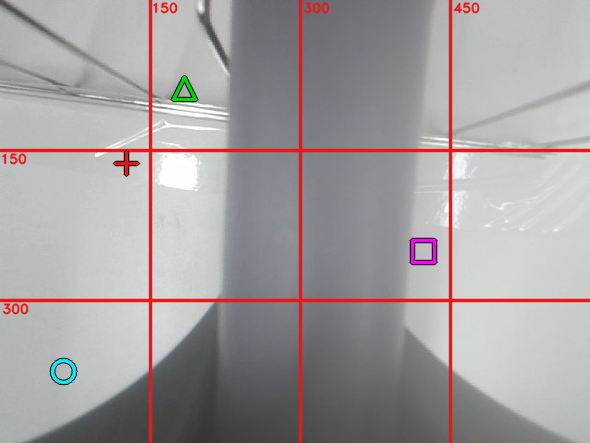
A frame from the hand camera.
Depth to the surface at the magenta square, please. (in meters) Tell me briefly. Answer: The depth is 0.187m.
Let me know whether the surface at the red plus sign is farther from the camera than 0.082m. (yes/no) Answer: Yes
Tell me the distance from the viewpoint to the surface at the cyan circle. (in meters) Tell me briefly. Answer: The camera is 0.200m from the surface at the cyan circle.
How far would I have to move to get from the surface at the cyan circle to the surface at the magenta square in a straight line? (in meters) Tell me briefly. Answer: My estimate is 0.161m.
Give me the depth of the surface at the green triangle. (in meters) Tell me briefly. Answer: The depth is 0.180m.
